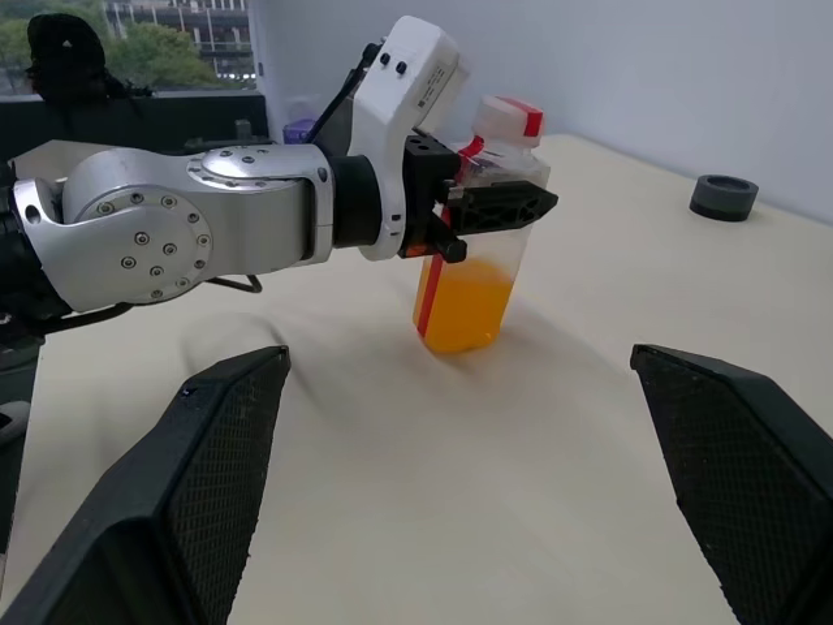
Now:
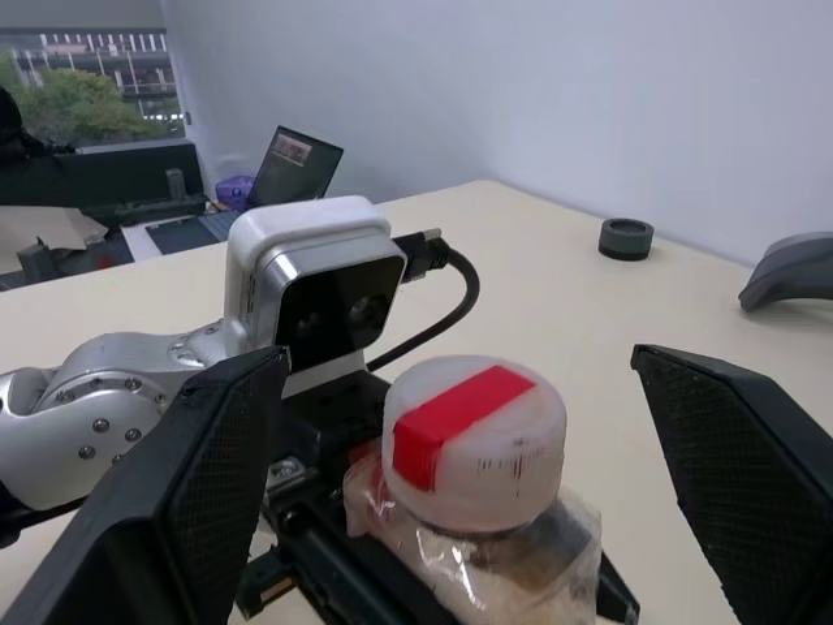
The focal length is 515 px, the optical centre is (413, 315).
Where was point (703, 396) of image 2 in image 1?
on the gripper
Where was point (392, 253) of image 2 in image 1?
moved
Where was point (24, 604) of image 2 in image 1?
on the gripper
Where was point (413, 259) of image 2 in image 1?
moved
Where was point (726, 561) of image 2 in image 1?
on the gripper
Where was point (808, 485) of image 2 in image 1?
on the gripper
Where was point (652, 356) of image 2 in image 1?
on the gripper
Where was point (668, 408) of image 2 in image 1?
on the gripper
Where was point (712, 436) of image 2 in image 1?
on the gripper
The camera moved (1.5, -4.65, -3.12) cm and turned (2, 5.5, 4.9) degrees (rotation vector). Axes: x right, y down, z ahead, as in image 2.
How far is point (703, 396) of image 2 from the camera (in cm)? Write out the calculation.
Match in image 1: it moves with the camera, so can't triangulate
Depth ≈ 8.1 cm
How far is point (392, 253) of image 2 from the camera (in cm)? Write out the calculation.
Match in image 1: it moved, so can't triangulate
Depth ≈ 15.4 cm
